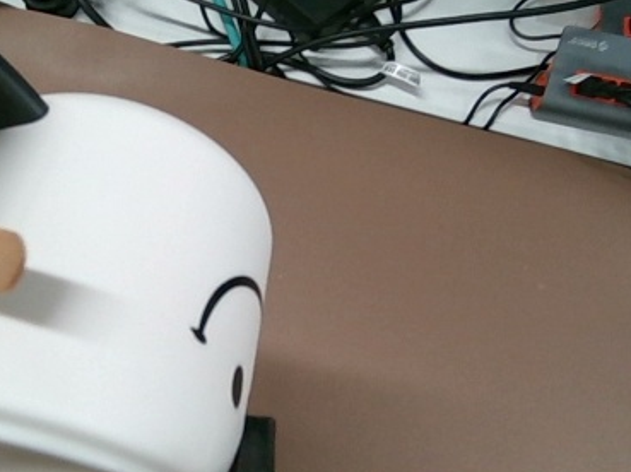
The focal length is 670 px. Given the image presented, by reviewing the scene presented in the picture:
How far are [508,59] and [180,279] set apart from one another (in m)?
0.466

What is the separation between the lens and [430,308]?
452 mm

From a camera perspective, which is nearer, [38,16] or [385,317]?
[385,317]

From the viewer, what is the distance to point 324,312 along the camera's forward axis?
0.441m

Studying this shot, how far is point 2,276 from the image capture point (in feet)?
0.329

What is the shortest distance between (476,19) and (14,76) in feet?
1.539

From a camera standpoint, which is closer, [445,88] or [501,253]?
[501,253]

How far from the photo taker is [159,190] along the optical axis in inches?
5.70

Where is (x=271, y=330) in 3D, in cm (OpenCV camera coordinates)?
(-2.9, 6.2, 43.2)

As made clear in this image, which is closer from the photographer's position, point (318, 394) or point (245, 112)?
point (318, 394)

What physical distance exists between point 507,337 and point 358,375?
105 mm

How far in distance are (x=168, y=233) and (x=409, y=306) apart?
1.074 ft

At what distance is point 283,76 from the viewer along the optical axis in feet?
1.677

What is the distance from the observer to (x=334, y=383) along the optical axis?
0.426 metres

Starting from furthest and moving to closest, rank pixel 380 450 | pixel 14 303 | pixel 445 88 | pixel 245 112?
pixel 445 88
pixel 245 112
pixel 380 450
pixel 14 303

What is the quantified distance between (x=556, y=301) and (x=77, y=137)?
39.4 cm

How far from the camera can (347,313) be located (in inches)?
17.43

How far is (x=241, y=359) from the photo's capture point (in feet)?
0.487

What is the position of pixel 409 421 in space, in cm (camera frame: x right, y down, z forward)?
(5.9, 11.7, 42.5)

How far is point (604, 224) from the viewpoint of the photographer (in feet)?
1.607

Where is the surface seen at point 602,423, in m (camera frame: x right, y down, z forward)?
(0.185, 0.121, 0.441)

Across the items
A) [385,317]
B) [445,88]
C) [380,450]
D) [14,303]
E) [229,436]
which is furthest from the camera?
[445,88]

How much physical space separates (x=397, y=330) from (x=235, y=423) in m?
0.313
